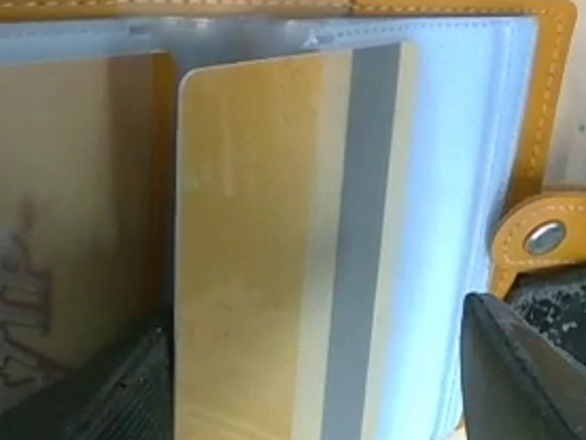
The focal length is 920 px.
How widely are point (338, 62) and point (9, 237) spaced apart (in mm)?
58

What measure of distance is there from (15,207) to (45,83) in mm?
17

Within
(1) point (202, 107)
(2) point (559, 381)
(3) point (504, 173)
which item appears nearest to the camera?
(2) point (559, 381)

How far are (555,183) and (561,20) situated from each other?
43mm

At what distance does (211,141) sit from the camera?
13.4 cm

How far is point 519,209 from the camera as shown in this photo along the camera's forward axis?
0.19 meters

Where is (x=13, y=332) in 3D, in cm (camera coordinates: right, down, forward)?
(-4.0, 1.6, 13.2)

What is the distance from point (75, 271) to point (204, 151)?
2.6 cm

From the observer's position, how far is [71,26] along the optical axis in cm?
12.6

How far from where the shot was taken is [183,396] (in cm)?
14.5

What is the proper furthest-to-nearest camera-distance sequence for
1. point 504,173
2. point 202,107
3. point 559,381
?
point 504,173 > point 202,107 > point 559,381

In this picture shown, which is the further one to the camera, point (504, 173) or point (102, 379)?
point (504, 173)

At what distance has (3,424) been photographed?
3.78 inches

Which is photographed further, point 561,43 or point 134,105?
point 561,43

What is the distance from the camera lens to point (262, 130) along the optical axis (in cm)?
14.1

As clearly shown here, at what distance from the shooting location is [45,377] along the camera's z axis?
0.14 m

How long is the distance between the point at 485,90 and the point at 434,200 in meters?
0.02

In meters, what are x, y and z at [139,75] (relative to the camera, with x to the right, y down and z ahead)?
(-0.023, -0.021, 0.135)

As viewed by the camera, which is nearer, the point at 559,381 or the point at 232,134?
the point at 559,381

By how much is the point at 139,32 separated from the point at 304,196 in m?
0.04

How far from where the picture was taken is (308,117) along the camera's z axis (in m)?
0.15

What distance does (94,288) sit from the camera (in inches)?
5.49

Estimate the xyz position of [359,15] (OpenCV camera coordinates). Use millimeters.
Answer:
(12, -35, 158)
